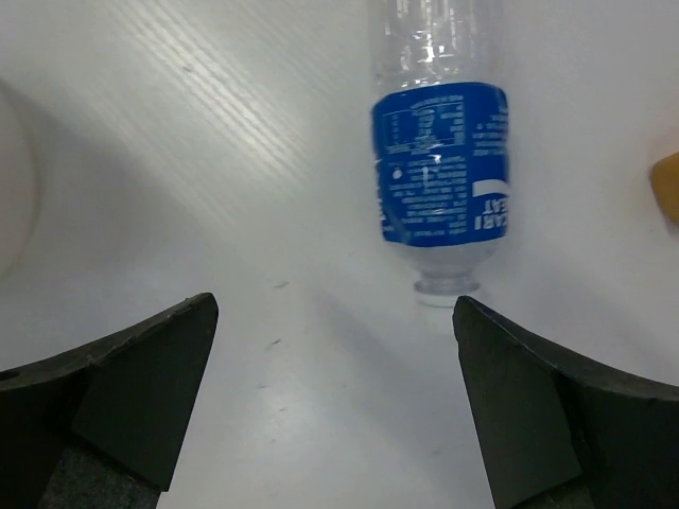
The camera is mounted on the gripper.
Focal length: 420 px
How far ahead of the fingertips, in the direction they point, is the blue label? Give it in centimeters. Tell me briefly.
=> Still 6.6 cm.
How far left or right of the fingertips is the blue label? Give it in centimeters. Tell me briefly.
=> Close to 4.3 cm right.
